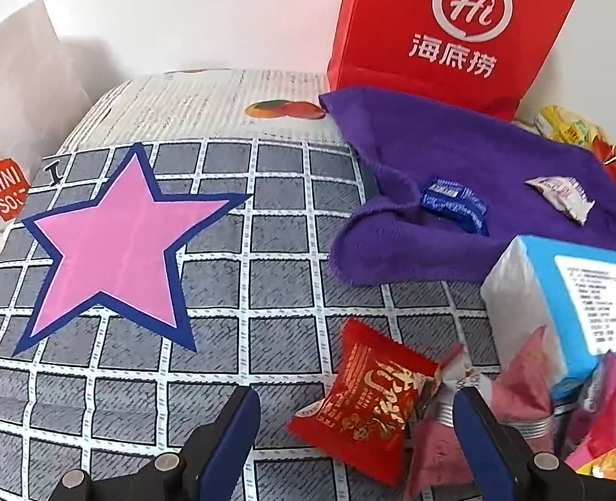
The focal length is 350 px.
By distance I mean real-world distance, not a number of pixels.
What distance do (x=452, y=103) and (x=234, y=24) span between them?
0.282 metres

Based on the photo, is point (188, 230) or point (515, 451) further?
point (188, 230)

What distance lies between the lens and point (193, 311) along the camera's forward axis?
7.26 inches

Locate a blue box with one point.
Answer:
(590,299)

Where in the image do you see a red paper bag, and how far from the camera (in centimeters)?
(453, 10), 26.1 centimeters

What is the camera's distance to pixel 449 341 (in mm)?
185

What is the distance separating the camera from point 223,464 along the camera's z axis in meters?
0.075

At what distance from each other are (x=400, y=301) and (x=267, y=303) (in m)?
0.079

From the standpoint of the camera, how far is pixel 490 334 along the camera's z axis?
0.193 metres

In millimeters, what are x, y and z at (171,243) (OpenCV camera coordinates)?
(-88, -7, 214)

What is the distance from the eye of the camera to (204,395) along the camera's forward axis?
155 mm

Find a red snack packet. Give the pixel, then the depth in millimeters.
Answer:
[372,401], 145 millimeters

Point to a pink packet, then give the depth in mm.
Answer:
[442, 453], 118 mm

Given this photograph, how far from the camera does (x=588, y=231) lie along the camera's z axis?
27.9cm

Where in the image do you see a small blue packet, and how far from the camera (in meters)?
(457, 200), 0.240 meters

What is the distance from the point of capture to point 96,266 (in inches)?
7.74

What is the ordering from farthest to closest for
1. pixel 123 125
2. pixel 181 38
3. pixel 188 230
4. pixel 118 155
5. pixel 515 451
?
pixel 181 38, pixel 123 125, pixel 118 155, pixel 188 230, pixel 515 451

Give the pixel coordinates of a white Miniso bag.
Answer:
[1, 117]

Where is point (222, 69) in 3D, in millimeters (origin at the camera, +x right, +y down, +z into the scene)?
(-118, -239, 405)

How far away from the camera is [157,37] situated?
0.363 meters

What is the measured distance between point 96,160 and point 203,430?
268mm

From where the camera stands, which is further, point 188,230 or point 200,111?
point 200,111

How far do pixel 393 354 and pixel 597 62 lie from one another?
23.86 inches
